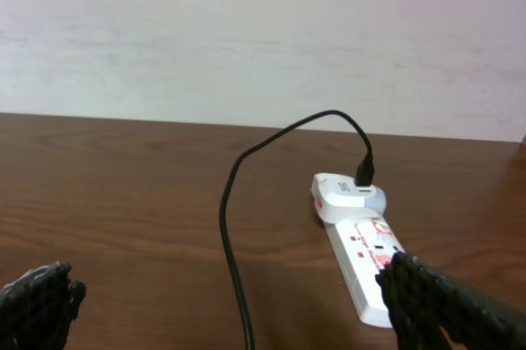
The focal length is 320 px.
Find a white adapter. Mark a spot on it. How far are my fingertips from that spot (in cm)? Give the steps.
Where the fingertips would meet: at (217, 289), depth ≈ 9.5 cm
White adapter: at (350, 205), depth ≈ 34.9 cm
Ahead = object depth - fingertip depth = 34.9 - 9.5 = 25.4 cm
Right of the fingertips ≈ 14.6 cm
Down from the fingertips ≈ 0.1 cm
Straight-line distance = √(ahead² + right² + down²) = √(25.4² + 14.6² + 0.1²) = 29.3 cm
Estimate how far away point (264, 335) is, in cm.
25.2
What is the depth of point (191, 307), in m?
0.27
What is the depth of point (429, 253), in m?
0.34
